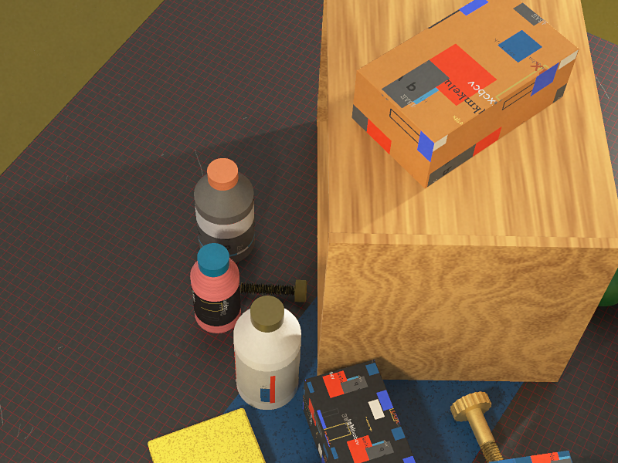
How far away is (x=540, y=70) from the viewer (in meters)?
0.88

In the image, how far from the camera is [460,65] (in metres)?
0.88

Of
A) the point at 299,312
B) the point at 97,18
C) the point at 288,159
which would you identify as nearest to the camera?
the point at 299,312

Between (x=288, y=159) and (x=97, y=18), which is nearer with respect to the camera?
(x=288, y=159)

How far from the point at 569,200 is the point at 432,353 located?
0.716 ft

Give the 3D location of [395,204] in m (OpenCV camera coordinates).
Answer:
(0.070, -0.022, 0.881)

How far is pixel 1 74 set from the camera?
91.30 inches

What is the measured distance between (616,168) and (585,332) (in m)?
0.22

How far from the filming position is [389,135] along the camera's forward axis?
35.05 inches

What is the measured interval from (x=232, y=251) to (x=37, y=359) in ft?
0.73

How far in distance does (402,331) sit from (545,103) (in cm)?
24.0

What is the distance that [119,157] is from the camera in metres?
1.21

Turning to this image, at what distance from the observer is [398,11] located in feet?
3.28

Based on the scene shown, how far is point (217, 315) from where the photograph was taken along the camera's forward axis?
3.489 ft

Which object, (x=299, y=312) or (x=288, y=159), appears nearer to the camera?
(x=299, y=312)

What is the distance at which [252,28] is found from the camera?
1.32 metres

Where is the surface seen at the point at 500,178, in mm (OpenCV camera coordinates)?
(160, -44, 899)
